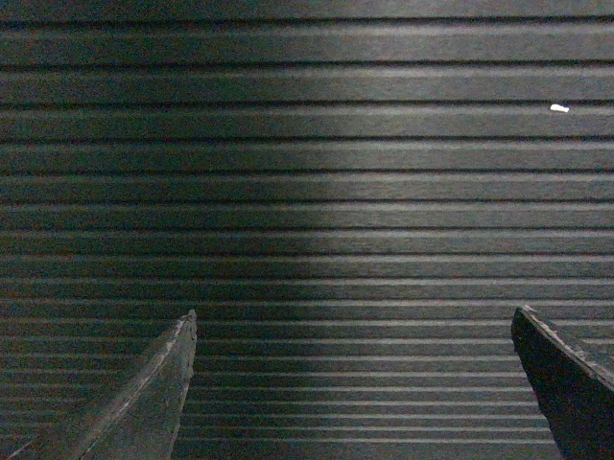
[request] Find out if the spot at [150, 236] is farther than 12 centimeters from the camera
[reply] yes
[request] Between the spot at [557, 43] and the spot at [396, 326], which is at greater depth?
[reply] the spot at [396, 326]
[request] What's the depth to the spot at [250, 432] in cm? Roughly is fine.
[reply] 41 centimeters
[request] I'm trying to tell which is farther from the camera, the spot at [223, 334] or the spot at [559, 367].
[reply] the spot at [223, 334]
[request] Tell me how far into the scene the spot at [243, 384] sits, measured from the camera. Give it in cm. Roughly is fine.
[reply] 37 centimeters
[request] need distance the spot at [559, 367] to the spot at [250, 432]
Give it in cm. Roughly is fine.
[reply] 40 centimeters
